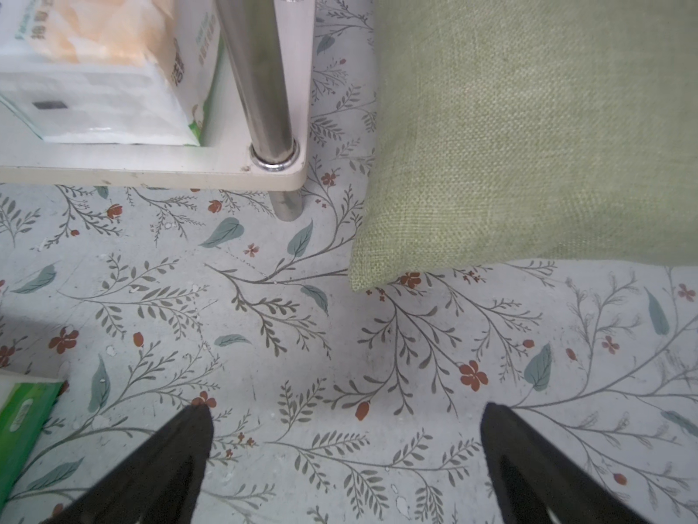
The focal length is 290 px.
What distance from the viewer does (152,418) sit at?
18.4 centimetres

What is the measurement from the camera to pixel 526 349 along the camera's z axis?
0.216 m

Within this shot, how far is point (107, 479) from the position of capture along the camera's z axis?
6.3 centimetres

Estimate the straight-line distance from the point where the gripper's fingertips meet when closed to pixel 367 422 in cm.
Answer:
10.8

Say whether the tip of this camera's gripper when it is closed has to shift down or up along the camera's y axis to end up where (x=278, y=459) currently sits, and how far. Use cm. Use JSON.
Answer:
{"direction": "down", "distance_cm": 6.4}

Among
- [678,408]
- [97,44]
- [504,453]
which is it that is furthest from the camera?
[678,408]

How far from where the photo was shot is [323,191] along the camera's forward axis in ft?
0.831

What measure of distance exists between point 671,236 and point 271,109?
0.213 m

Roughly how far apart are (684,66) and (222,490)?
31.5 cm

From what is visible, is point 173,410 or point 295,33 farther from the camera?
point 295,33

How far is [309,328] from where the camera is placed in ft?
0.692

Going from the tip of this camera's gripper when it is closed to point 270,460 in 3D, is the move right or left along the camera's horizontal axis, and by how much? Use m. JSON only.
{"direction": "left", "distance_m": 0.047}

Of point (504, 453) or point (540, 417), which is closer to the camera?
point (504, 453)

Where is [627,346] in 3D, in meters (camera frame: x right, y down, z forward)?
(0.207, 0.058, 0.221)

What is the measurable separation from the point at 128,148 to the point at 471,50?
0.205 meters

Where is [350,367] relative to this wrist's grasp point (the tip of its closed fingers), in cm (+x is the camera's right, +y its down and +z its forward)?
(0.1, 1.8, 10.7)

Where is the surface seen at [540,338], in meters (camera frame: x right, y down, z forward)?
(0.142, 0.053, 0.220)

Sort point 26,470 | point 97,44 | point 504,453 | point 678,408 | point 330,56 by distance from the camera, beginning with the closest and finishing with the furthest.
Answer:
1. point 504,453
2. point 97,44
3. point 26,470
4. point 678,408
5. point 330,56

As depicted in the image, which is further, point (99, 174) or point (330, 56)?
point (330, 56)

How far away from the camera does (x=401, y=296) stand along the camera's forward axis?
223 millimetres

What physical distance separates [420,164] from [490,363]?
0.144 metres

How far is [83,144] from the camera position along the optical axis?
0.173 metres

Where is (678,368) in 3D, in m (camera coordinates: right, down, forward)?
(0.240, 0.073, 0.218)

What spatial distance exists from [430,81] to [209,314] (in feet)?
0.661

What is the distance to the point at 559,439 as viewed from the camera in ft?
0.644

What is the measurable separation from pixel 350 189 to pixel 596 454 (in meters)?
0.246

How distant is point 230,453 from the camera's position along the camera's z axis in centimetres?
18.1
